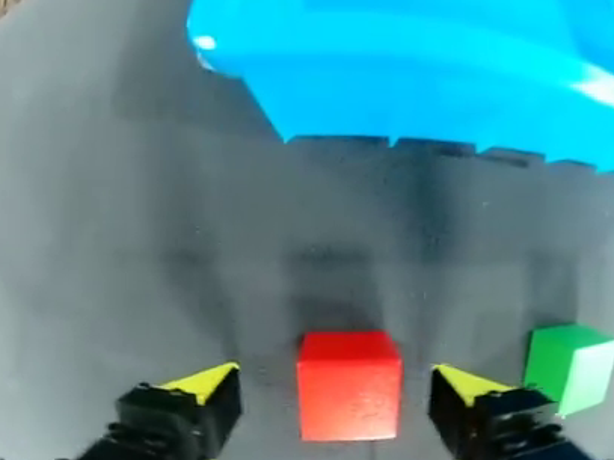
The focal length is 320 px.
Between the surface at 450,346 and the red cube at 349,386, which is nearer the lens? the red cube at 349,386
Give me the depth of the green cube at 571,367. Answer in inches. 2.9 inches
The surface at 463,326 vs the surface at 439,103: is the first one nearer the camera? no
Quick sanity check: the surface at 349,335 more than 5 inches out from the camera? no
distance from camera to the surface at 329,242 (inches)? 4.3 inches
